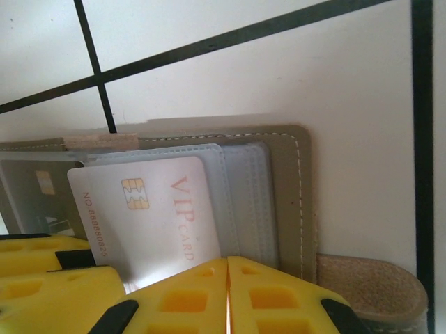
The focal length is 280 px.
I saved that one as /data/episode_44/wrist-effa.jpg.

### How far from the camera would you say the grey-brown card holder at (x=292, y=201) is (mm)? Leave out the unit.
82

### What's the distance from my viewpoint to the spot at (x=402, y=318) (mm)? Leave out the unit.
77

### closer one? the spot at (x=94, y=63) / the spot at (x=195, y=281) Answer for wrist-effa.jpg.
spot at (x=195, y=281)

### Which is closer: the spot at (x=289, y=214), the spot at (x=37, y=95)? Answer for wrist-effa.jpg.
spot at (x=289, y=214)

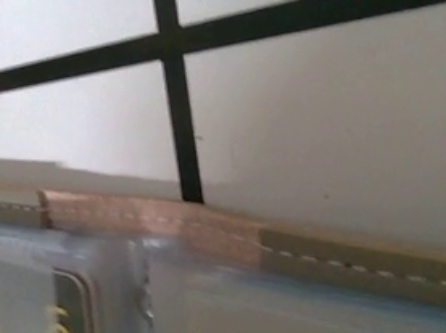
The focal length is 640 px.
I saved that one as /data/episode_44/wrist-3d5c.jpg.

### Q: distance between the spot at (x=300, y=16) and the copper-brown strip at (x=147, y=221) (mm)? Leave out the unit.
37

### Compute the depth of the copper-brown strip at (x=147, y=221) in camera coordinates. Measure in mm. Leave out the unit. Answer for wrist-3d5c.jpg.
97

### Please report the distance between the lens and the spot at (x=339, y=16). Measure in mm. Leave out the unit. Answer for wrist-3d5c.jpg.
78

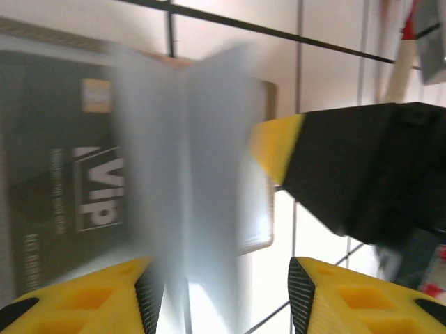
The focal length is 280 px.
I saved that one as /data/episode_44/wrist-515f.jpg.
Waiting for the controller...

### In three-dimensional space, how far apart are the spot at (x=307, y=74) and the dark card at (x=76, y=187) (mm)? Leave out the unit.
167

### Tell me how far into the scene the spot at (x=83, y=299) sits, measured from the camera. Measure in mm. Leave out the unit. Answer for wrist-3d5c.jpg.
92

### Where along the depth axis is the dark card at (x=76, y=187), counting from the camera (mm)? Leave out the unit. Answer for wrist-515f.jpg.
96

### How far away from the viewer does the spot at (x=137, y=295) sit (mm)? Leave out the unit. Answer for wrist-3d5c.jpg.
93

